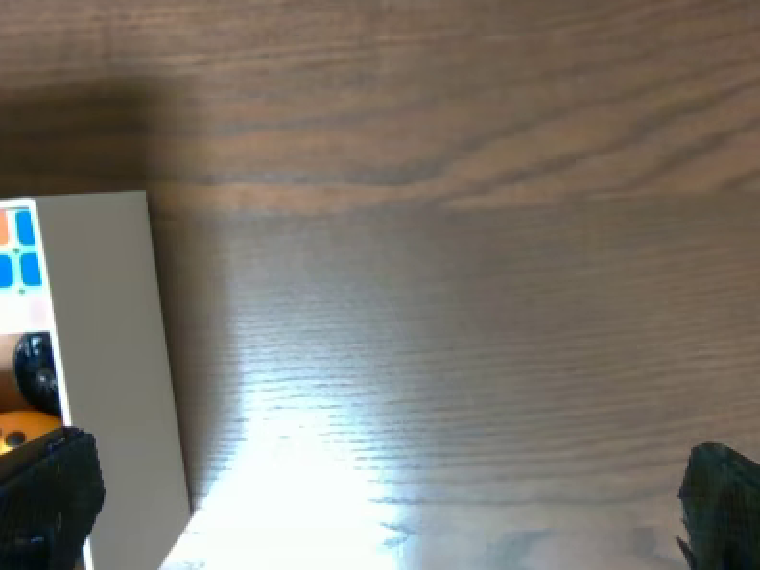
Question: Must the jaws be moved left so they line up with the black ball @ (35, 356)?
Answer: Yep

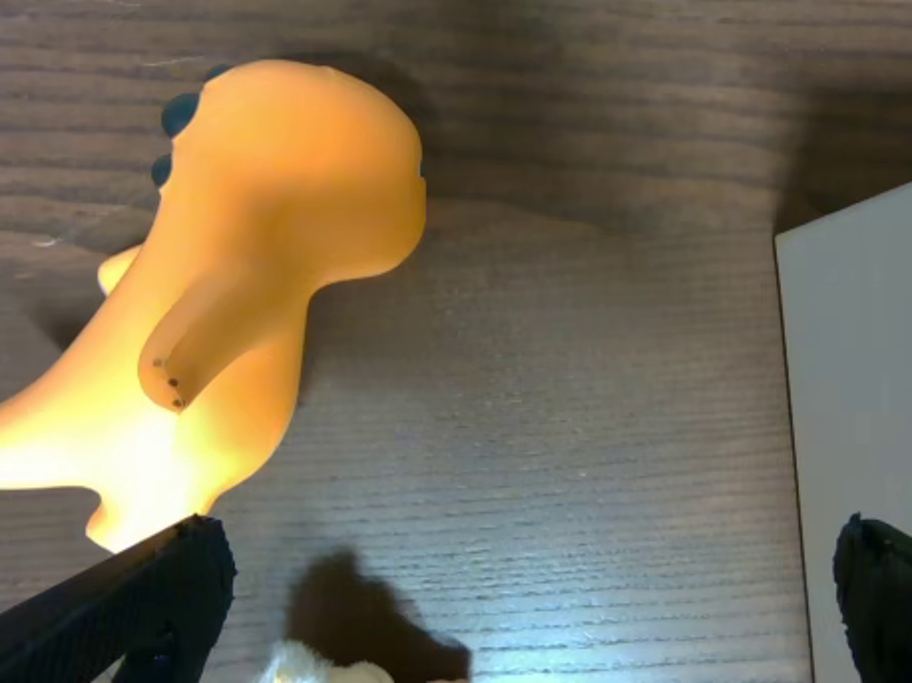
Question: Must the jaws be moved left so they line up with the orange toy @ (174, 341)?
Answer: Yep

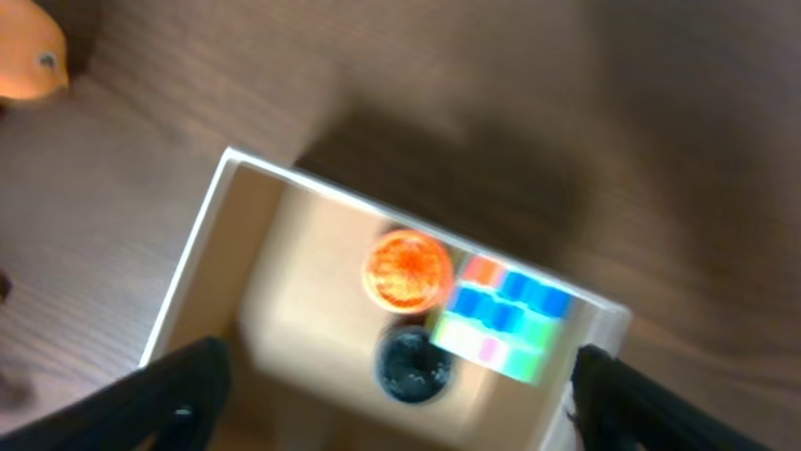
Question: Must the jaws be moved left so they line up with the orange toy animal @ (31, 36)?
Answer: Yep

